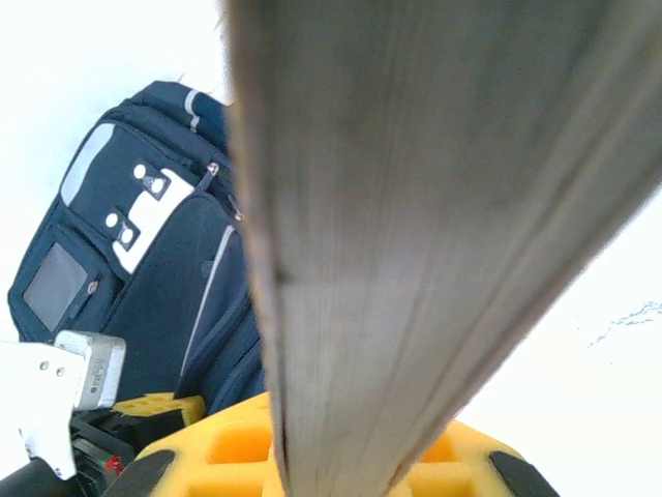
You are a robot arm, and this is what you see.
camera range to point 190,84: 49.4 centimeters.
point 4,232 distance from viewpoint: 54.6 centimeters.
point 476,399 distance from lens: 25.2 centimeters.
